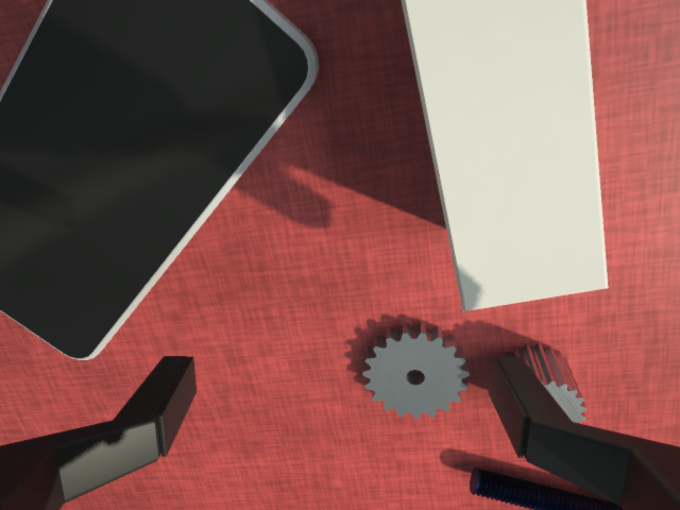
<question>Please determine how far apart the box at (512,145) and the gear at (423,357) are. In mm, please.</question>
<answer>Around 96 mm.</answer>
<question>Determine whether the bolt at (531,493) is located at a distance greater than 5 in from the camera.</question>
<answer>Yes.</answer>
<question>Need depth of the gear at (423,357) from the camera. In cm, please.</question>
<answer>Around 18.7 cm.</answer>
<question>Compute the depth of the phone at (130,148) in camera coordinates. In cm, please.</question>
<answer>Around 16.6 cm.</answer>
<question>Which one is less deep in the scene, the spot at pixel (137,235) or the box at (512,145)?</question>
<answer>The box at (512,145).</answer>
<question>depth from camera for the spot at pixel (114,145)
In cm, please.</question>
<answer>Around 16.6 cm.</answer>
